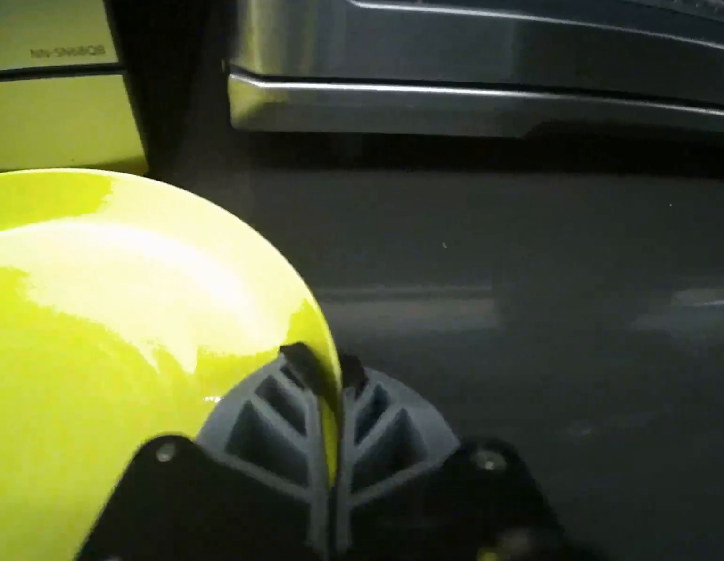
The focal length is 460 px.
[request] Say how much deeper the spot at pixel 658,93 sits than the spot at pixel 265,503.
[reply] 7.1 centimeters
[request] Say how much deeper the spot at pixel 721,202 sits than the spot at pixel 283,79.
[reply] 7.9 centimeters
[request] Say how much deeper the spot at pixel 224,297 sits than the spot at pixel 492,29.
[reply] 2.2 centimeters
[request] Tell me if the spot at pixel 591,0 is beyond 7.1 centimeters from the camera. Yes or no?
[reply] yes
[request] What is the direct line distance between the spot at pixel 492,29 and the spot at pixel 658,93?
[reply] 6.6 centimeters
